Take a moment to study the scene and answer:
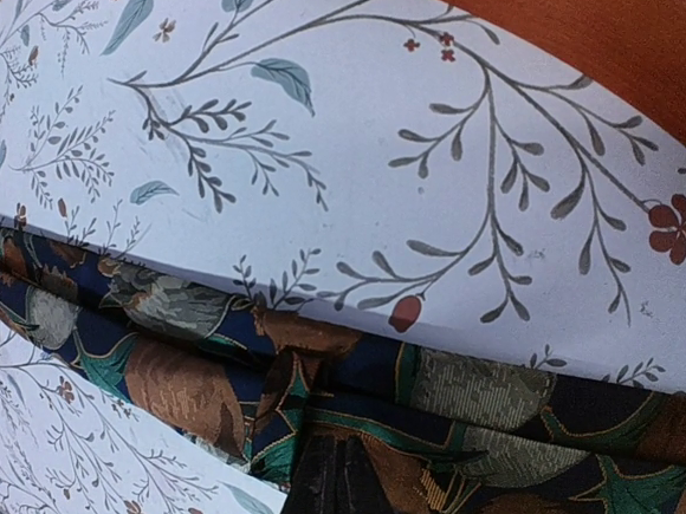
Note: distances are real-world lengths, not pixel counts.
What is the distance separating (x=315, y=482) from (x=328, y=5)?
0.127 metres

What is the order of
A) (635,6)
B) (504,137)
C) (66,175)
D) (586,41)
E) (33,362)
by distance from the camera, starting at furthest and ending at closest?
(33,362)
(66,175)
(504,137)
(586,41)
(635,6)

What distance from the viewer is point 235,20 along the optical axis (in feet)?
0.386

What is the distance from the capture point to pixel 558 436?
3.46 inches

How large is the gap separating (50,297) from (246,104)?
0.385 feet

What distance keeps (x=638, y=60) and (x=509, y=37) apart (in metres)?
0.038

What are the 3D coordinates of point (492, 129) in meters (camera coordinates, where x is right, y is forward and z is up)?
(0.039, 0.097, 0.033)

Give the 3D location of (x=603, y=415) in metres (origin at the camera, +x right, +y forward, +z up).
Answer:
(0.067, 0.084, -0.041)

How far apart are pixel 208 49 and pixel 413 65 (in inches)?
2.82

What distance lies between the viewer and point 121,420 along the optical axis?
6.02 inches

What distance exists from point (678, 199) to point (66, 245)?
22.7 centimetres

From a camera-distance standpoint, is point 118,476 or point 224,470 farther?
point 118,476

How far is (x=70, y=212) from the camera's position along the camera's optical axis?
0.152m

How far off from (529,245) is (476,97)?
41mm

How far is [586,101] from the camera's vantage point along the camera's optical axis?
0.088 metres

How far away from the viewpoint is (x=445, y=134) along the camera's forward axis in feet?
0.331

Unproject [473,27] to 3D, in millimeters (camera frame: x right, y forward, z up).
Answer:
(36, 95, 63)

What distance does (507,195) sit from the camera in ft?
0.319

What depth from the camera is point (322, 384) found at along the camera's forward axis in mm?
106

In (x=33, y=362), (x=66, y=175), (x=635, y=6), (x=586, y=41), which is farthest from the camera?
(x=33, y=362)

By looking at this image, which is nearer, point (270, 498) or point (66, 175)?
point (270, 498)

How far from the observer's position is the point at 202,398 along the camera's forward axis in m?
0.110

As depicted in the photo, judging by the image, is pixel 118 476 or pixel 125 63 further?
pixel 118 476
